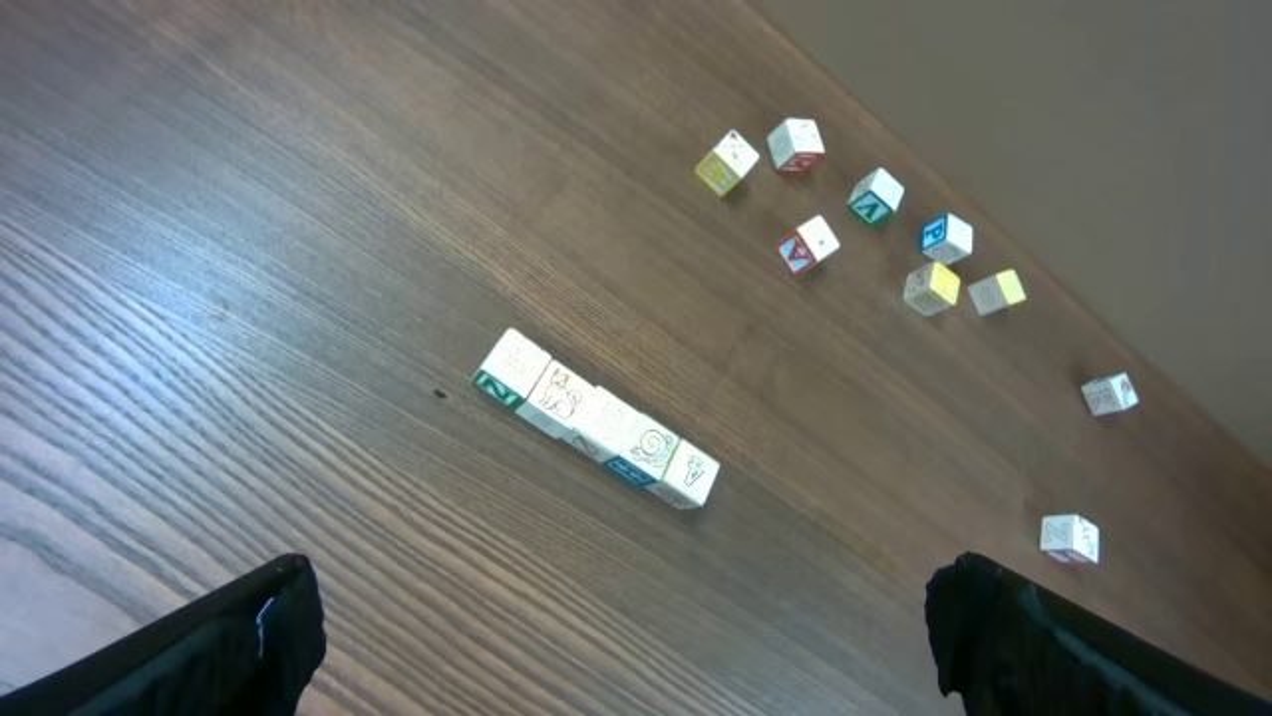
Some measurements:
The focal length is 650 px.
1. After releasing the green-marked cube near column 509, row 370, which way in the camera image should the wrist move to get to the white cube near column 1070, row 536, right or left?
right
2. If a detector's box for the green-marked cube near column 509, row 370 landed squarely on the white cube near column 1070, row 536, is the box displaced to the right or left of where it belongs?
right
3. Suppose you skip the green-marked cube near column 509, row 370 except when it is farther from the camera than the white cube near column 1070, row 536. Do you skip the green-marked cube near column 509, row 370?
yes
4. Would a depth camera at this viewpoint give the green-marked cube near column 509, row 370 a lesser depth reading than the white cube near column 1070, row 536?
yes
